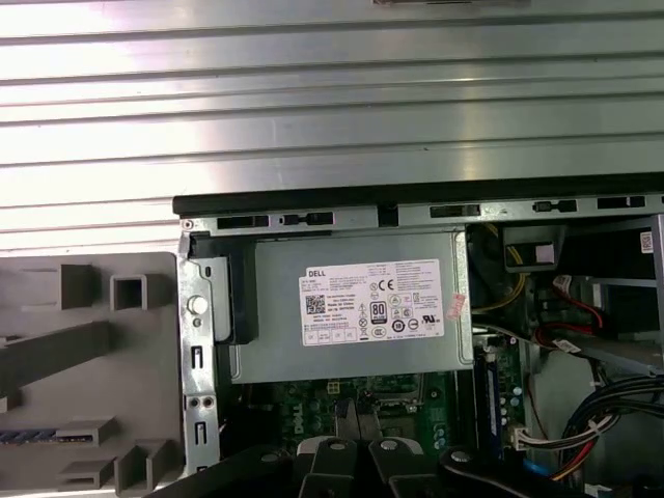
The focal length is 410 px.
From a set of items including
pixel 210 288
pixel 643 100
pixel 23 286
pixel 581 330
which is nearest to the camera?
pixel 210 288

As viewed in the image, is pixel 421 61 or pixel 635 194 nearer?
pixel 635 194

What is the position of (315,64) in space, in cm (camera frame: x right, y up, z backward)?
(-1.6, 18.1, -39.2)

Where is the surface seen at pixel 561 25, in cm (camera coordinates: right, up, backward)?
(22.5, 22.4, -39.8)

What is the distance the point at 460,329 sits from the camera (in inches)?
8.88

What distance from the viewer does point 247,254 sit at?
8.61 inches

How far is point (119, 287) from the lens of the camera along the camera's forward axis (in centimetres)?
34.0

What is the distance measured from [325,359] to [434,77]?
0.302 metres

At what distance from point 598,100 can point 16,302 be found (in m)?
0.583

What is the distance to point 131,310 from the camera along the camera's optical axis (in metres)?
0.375

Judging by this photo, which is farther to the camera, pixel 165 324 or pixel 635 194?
pixel 165 324

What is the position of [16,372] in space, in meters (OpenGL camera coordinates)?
(-0.197, -0.074, -0.253)

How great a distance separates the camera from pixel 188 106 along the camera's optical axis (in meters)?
0.388

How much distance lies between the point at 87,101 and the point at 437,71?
336 millimetres

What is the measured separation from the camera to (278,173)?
0.387 m

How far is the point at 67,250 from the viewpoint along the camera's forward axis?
0.381 metres

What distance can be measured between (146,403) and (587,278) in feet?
1.252

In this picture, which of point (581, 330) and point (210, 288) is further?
point (581, 330)

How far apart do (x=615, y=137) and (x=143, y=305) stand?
0.462m

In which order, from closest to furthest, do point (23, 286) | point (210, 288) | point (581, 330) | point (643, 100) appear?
point (210, 288) → point (581, 330) → point (23, 286) → point (643, 100)

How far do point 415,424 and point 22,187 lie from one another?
0.424m

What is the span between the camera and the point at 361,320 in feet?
0.737

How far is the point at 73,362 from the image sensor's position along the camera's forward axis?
0.322m
